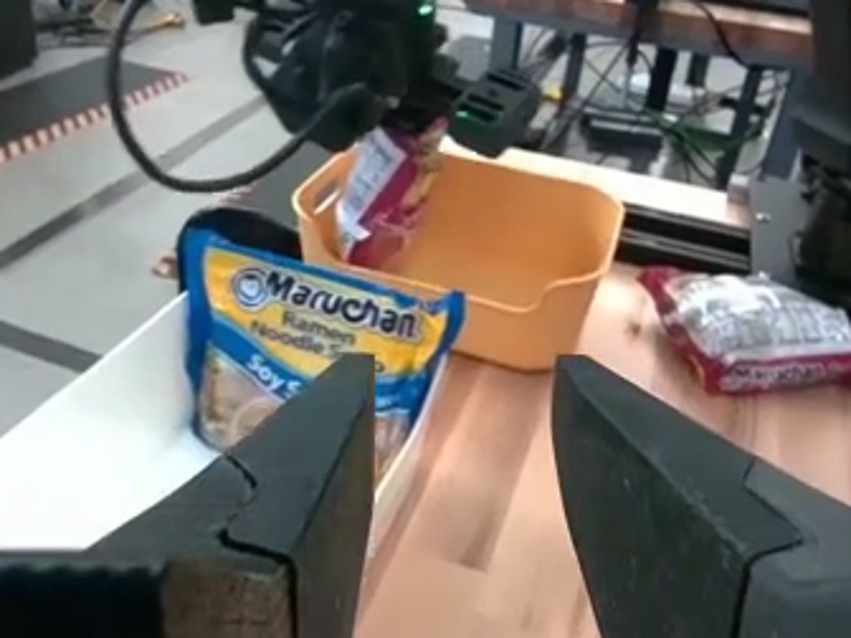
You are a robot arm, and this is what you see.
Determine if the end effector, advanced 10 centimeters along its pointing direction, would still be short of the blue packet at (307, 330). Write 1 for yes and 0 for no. 1
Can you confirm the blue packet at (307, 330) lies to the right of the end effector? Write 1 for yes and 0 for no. 0
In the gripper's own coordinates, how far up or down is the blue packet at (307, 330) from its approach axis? down by 11.7 centimeters
